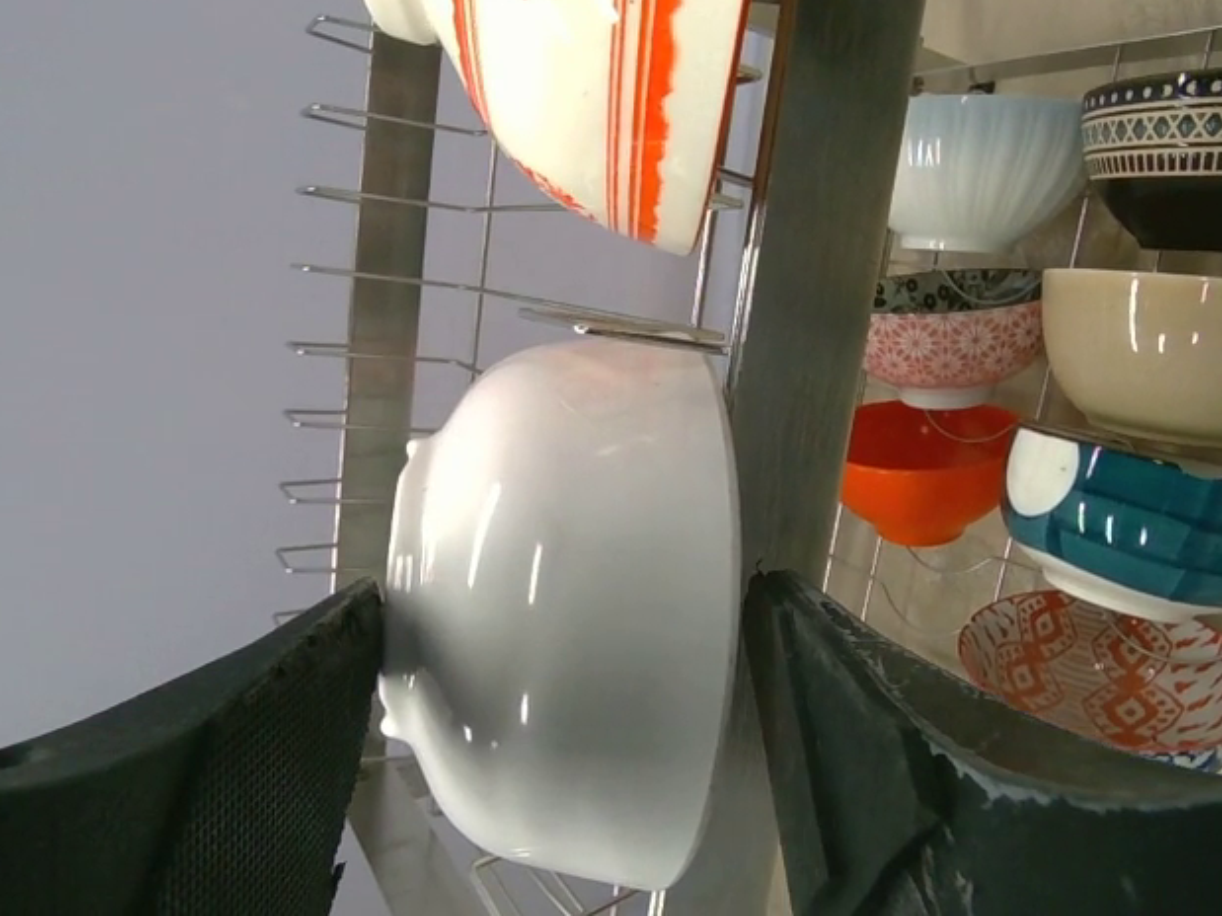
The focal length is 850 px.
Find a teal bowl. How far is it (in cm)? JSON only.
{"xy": [1159, 530], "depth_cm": 30.2}
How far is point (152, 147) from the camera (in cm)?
51.3
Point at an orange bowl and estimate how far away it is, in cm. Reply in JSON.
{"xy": [922, 474], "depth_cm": 40.1}
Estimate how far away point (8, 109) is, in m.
0.477
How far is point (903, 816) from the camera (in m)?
0.086
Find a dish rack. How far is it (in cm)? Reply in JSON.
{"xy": [824, 265], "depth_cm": 14.7}
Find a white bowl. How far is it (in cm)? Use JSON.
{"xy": [567, 618], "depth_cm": 13.4}
